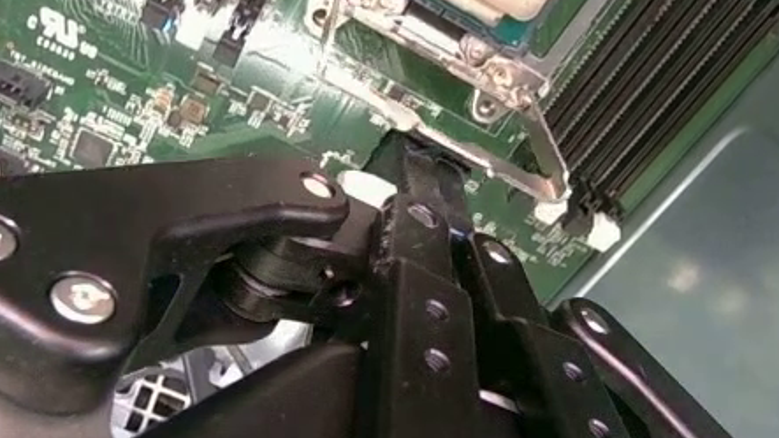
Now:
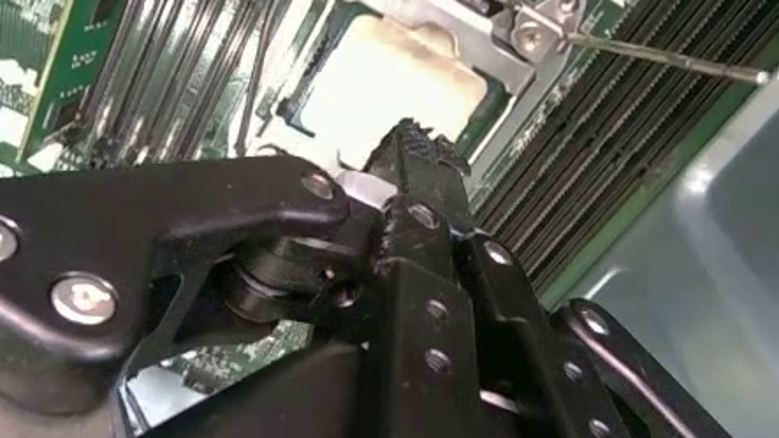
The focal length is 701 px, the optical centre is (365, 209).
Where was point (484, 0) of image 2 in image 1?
out of view
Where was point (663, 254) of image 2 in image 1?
out of view
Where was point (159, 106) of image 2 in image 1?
out of view
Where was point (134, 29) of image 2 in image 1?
out of view
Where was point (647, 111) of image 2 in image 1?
out of view
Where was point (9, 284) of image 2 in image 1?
on the gripper
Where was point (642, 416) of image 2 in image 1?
on the gripper
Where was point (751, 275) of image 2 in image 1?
out of view
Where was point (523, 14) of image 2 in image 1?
out of view
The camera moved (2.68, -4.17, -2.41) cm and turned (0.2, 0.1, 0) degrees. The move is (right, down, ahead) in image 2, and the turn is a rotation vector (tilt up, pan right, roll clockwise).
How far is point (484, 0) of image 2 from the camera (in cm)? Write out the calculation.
Match in image 1: out of view, so can't triangulate
Depth by eye: about 18.6 cm
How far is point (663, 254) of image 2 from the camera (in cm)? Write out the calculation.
Match in image 1: out of view, so can't triangulate
Depth by eye: about 21.1 cm
